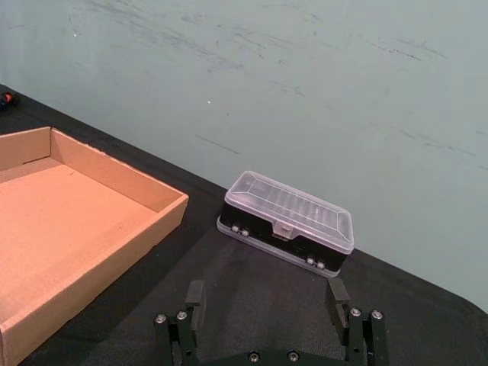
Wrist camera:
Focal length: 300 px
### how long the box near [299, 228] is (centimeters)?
About 15.1 centimeters

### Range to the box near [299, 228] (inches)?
About 13.2 inches

